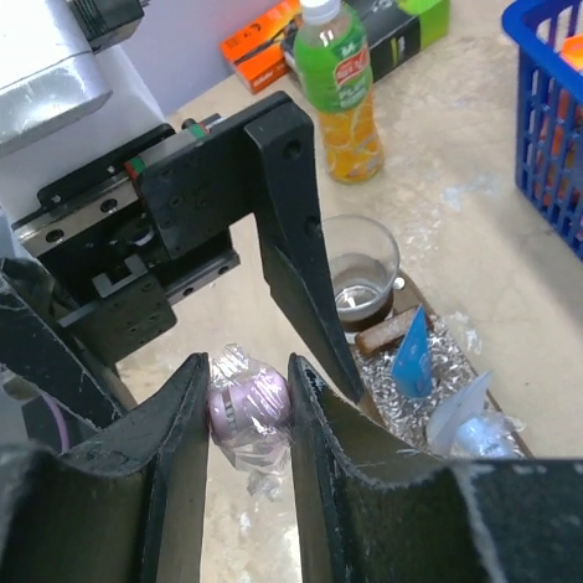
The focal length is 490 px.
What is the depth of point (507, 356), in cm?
44.0
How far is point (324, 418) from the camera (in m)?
0.092
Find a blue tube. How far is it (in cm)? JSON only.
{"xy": [413, 354], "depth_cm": 30.4}
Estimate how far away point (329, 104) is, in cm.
44.5
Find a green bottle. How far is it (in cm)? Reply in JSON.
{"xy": [339, 87], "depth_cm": 42.5}
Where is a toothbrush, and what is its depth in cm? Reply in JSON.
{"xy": [248, 413], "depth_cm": 12.1}
